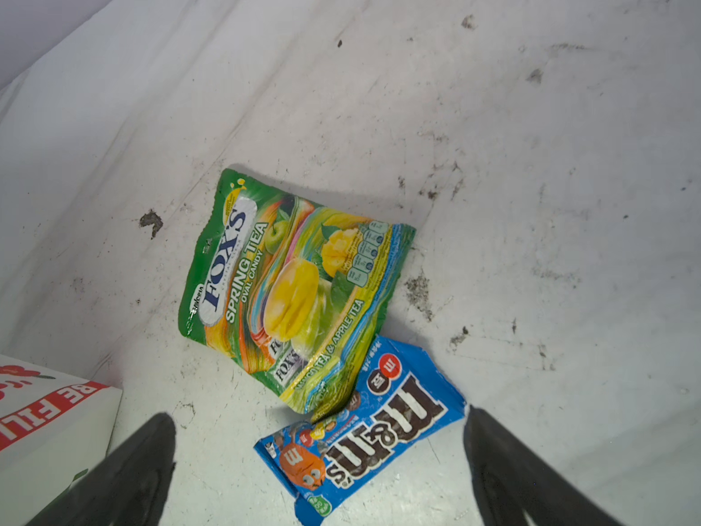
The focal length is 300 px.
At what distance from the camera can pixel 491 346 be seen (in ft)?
0.62

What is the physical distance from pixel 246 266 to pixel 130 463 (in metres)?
0.15

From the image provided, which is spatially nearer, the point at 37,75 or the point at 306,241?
the point at 306,241

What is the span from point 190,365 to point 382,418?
17.1 centimetres

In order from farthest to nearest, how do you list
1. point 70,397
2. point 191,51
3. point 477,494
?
point 191,51
point 70,397
point 477,494

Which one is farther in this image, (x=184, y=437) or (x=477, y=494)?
(x=184, y=437)

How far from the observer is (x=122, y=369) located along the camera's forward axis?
0.27 m

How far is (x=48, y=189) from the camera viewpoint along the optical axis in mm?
329

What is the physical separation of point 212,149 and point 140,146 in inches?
3.81

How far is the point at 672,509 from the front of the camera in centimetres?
16.4

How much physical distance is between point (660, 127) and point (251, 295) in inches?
9.71

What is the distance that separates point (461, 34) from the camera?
0.681ft

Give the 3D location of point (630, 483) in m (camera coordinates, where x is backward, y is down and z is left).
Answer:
(-0.169, 0.101, -0.135)

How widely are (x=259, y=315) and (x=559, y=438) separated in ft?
0.59

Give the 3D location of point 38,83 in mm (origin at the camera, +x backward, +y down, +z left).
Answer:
(-354, -228, 423)

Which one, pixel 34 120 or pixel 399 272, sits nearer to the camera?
pixel 399 272

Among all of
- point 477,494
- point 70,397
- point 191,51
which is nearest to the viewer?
point 477,494

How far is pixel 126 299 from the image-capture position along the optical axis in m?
0.28

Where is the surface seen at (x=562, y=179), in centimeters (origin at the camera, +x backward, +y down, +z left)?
(-18.6, -4.5, -11.9)

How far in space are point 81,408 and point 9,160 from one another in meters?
0.38

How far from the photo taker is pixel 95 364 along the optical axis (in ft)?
0.92

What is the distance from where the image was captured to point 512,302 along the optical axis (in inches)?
7.42

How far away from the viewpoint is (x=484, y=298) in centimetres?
19.3
